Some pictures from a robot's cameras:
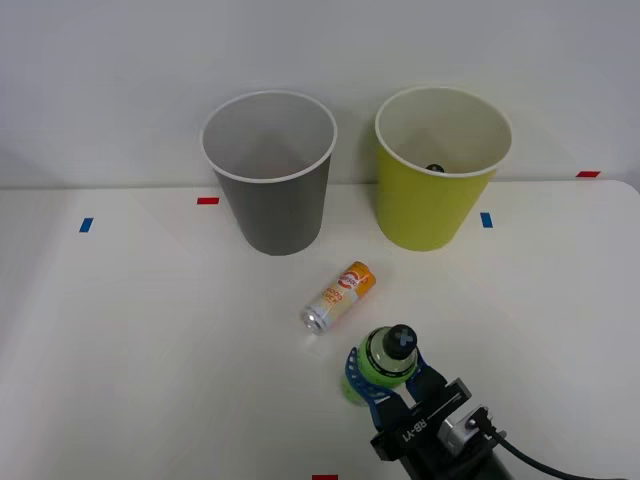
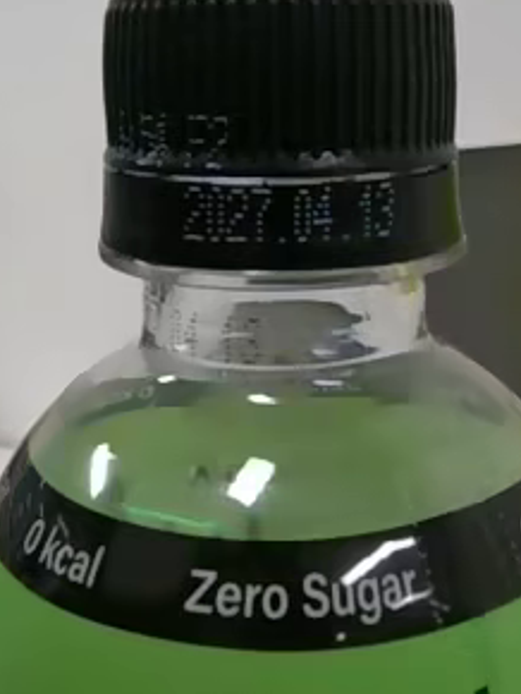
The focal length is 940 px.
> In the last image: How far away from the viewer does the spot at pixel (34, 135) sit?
Roughly 70.7cm from the viewpoint.
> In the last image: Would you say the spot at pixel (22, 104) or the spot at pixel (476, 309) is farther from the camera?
Probably the spot at pixel (22, 104).
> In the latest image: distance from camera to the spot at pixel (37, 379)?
The camera is 78.1cm from the spot at pixel (37, 379).
